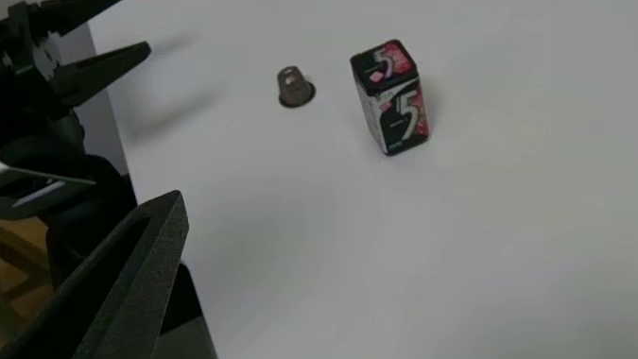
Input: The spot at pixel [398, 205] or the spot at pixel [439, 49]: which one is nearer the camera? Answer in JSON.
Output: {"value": "spot at pixel [398, 205]"}
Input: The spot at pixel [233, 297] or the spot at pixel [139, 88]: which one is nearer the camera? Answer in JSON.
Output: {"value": "spot at pixel [233, 297]"}
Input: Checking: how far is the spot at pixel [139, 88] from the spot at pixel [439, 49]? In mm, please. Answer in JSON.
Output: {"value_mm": 310}
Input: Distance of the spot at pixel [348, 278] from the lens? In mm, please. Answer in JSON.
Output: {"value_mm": 438}
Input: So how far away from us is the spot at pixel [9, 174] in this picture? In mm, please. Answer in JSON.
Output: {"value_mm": 399}
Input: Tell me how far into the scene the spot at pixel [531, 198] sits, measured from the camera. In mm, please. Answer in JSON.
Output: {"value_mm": 440}
